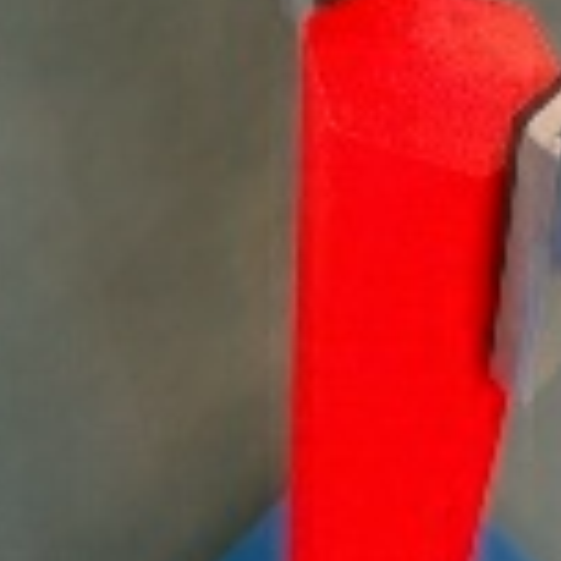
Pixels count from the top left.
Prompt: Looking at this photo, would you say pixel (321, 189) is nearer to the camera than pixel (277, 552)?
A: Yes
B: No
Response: A

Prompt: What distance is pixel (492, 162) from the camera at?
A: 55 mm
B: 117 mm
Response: B

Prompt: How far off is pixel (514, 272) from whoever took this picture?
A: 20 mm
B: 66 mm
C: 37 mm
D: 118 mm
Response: D

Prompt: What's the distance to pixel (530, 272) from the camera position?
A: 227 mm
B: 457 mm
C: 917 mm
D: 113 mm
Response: D

